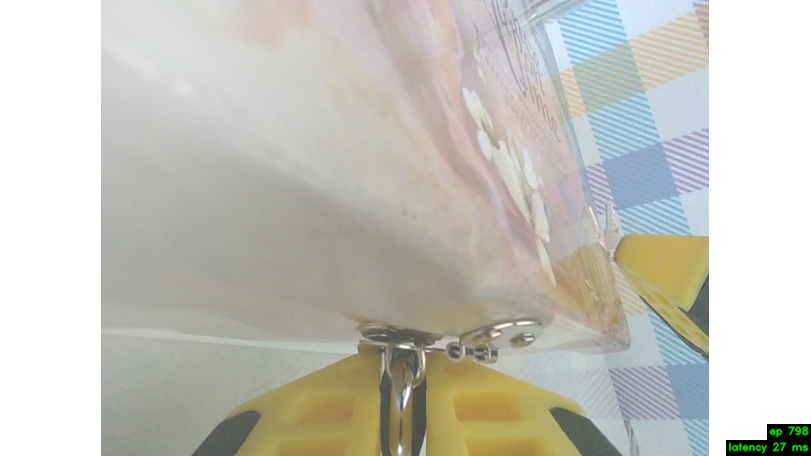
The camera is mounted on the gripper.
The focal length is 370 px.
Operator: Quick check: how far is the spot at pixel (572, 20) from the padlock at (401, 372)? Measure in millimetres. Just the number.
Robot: 755
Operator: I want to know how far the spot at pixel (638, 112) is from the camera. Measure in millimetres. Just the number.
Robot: 603
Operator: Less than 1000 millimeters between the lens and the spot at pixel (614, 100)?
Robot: Yes.
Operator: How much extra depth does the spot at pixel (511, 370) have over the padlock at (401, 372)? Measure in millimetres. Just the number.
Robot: 185
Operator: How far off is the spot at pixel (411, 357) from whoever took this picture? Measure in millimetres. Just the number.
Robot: 81
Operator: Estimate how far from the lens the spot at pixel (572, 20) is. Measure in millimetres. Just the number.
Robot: 645
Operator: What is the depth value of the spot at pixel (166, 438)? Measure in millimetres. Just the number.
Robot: 84
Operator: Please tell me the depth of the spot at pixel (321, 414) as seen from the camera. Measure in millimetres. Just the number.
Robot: 70
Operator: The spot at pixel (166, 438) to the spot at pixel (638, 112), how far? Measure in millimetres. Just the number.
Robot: 723
